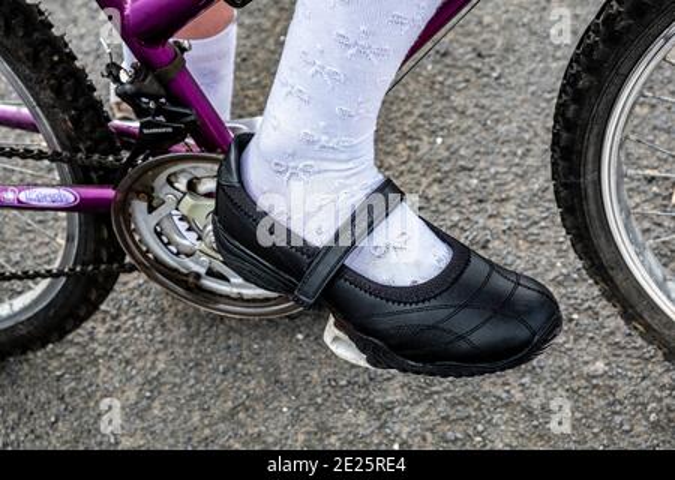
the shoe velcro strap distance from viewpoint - 1.052 meters
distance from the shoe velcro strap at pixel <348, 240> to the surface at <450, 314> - 0.094 meters
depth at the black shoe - 1.087 meters
